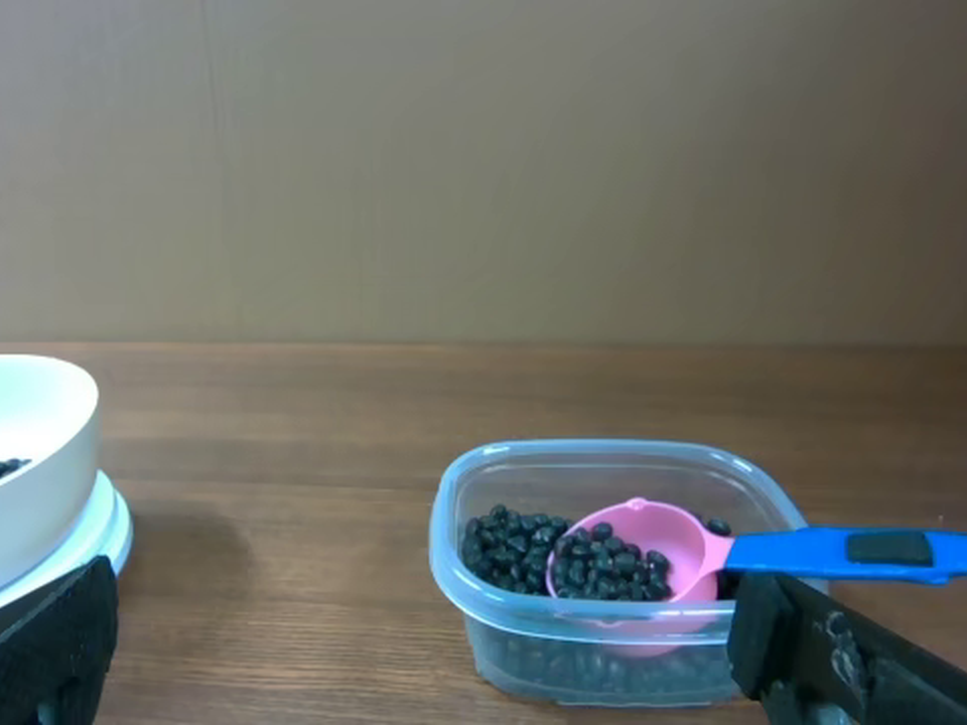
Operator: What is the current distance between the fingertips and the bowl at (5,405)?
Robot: 0.384 m
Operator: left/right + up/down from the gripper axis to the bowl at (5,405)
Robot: left 0.255 m, down 0.112 m
